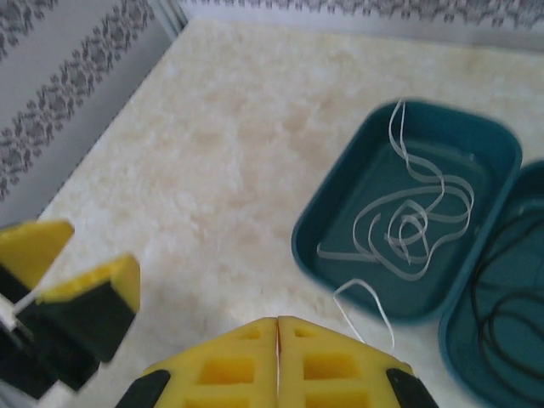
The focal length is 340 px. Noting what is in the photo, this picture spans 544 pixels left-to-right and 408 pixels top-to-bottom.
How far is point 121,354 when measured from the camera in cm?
41.9

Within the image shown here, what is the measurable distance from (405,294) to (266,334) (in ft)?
1.047

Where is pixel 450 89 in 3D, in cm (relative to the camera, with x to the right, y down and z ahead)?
(24.7, -16.3, 45.8)

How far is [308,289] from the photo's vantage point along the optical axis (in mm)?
393

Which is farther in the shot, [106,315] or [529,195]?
[529,195]

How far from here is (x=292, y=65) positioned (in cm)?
56.4

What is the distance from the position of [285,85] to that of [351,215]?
261 millimetres

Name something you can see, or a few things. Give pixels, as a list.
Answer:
- thin white cable [355, 281]
- black cables [483, 325]

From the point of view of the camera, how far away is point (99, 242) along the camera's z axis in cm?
51.0

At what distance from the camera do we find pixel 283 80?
554 mm

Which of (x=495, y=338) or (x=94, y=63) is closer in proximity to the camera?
(x=495, y=338)

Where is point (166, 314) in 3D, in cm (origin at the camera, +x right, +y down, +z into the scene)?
(-13.6, 13.7, 42.8)

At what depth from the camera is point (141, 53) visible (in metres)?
0.697

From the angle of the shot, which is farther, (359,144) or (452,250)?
(359,144)

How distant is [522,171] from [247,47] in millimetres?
491

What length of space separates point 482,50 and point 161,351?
1.950 ft

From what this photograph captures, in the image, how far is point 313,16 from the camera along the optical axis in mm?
566

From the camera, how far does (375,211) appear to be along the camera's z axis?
1.338 feet
